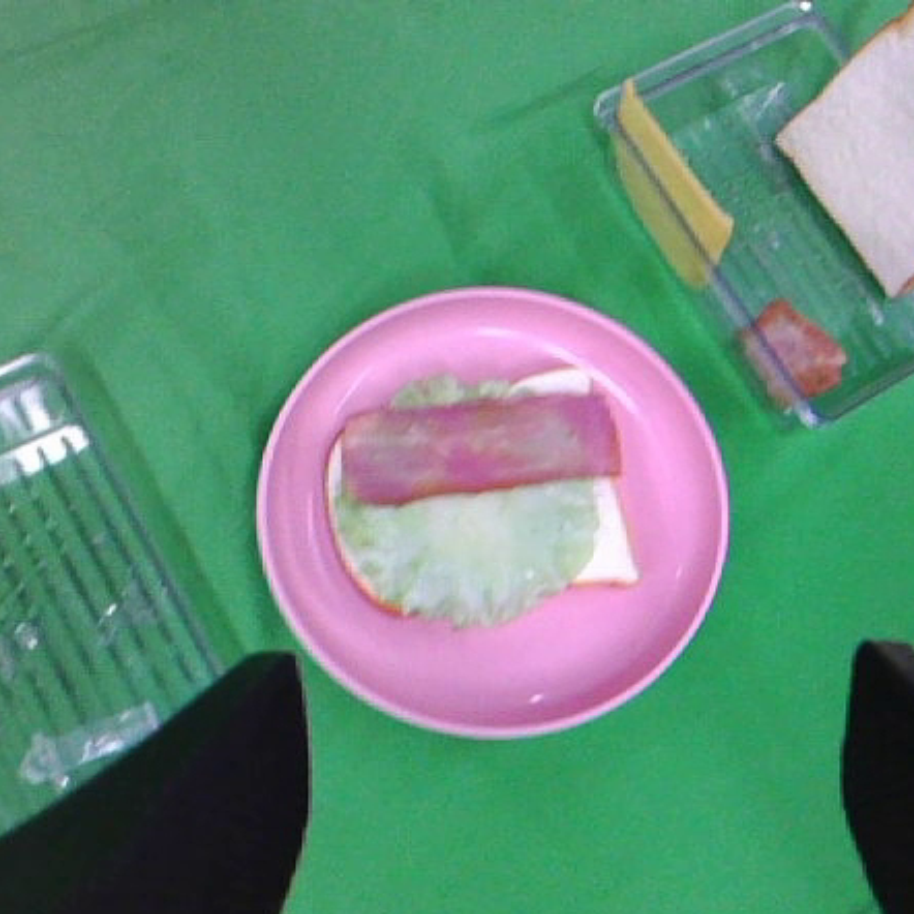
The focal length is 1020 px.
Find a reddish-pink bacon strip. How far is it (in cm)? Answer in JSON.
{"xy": [404, 453], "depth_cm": 45.1}
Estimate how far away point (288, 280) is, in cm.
49.7
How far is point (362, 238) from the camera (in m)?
0.508
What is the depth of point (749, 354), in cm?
50.3
